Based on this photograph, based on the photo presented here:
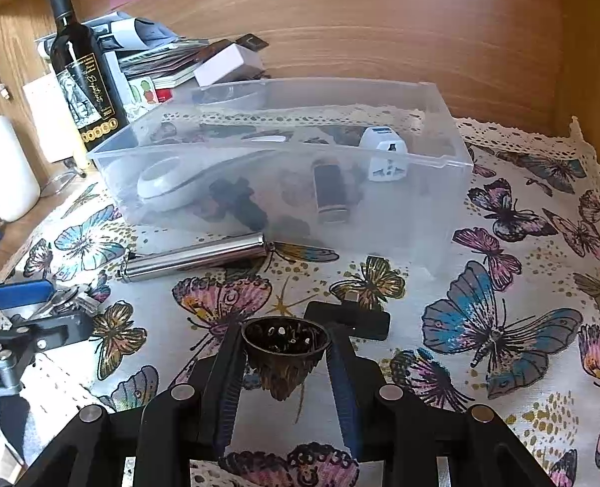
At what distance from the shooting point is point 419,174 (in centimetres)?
13.6

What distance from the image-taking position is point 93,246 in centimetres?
21.9

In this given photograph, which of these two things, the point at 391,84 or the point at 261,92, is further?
the point at 261,92

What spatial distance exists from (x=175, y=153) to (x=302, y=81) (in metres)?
0.158

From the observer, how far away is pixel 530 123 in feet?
1.043

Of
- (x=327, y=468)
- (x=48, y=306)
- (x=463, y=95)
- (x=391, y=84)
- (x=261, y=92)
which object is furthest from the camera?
(x=463, y=95)

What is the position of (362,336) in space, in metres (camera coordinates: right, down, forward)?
(0.031, 0.045, 0.145)

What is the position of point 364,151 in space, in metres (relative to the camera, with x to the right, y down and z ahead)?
(0.030, -0.043, 0.138)

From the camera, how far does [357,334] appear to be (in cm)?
14.6

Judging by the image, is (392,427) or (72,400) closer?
(392,427)

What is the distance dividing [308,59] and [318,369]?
39.4 cm

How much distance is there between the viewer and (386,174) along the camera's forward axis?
143 mm

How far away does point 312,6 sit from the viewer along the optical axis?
31.8 cm

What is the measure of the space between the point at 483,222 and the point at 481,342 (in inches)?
4.03

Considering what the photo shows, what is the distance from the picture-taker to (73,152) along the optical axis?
0.370 meters

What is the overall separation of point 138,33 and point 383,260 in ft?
1.381

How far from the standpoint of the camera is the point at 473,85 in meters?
0.323

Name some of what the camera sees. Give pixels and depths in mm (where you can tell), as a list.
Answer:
- small bronze perforated cup [284, 354]: 101 mm
- small black block [349, 319]
